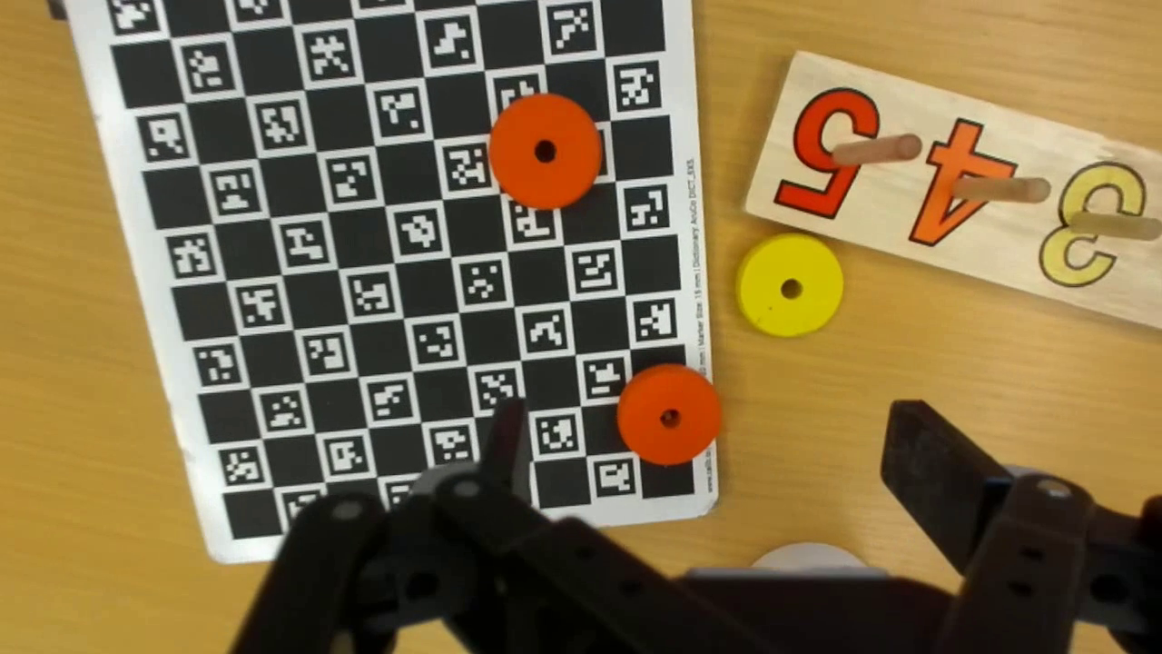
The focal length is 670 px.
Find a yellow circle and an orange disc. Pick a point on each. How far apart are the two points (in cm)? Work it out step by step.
Yellow circle: at (788, 273), depth ≈ 23.2 cm
Orange disc: at (667, 405), depth ≈ 23.7 cm
Gap in the image plane ≈ 6.2 cm
Depth gap = 23.7 - 23.2 = 0.5 cm
Total distance = √(gap in the image plane² + depth gap²) = √(6.2² + 0.5²) = 6.2 cm
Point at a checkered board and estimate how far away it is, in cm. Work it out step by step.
Pixel: (369, 298)
Edges: (138, 281), (704, 249)
Size in the image = √((704 - 138)² + (281 - 249)²) = 567 px
True size ≈ 20.1 cm
Depth = focal length · true size / size in the image = 670 · 20.1 / 567 = 23.8 cm
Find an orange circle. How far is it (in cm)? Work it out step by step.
Pixel: (546, 173)
Edges: (546, 94), (546, 209)
Size in the image = 209 - 94 = 115 px
True size ≈ 3.6 cm
Depth = focal length · true size / size in the image = 670 · 3.6 / 115 = 21.0 cm
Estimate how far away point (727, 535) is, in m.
0.27
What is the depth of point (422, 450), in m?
0.25
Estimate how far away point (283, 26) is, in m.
0.22
